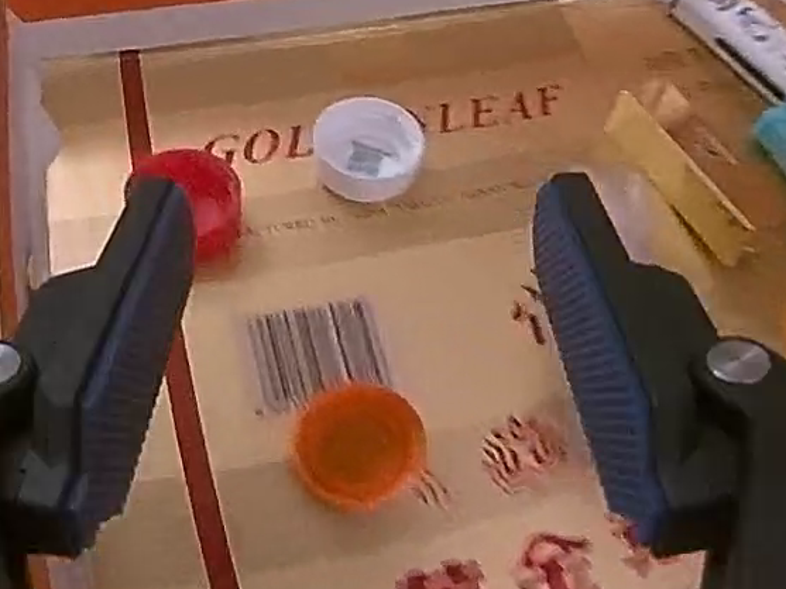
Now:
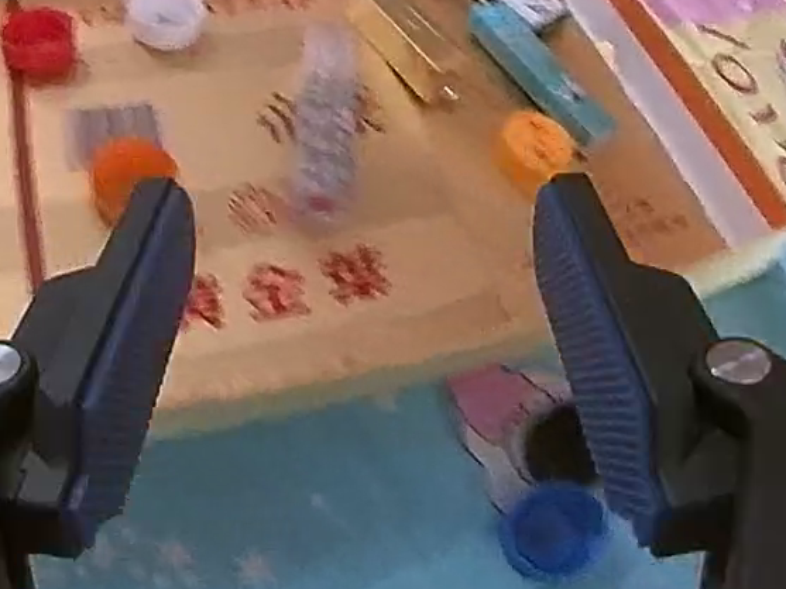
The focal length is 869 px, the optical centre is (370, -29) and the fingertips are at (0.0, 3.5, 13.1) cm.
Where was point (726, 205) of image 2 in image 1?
out of view
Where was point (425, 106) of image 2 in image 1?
[720, 265]
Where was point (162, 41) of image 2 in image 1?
[365, 190]
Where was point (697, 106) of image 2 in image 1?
out of view
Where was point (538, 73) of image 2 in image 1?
out of view
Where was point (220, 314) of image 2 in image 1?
out of view
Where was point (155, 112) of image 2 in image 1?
[370, 314]
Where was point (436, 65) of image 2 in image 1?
[727, 200]
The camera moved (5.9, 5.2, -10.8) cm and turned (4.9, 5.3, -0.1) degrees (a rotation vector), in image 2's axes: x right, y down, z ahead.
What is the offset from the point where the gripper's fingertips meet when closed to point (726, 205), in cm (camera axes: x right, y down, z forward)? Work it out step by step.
Same point in image 1: out of view, so can't triangulate
Depth ≈ 31.6 cm
Right of the camera ≈ 14.2 cm
Down from the camera ≈ 9.3 cm
Offset = (right, down, depth) - fingertips = (14.2, 9.3, 31.6) - (0.0, 3.5, 13.1) = (14.2, 5.8, 18.5) cm
Between the fingers? no
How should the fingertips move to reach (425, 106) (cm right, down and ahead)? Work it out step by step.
Same point in image 1: (720, 265)
Lens distortion: too large to triangulate
Depth ≈ 33.8 cm
Right of the camera = (x - centre x) · depth / focal length = (425 - 370) · 33.8 / 869 = 2.1 cm
Down from the camera = (y - centre y) · depth / focal length = (106 - (-29)) · 33.8 / 869 = 5.3 cm
Offset = (right, down, depth) - fingertips = (2.1, 5.3, 33.8) - (0.0, 3.5, 13.1) = (2.1, 1.8, 20.7) cm
Between the fingers? no
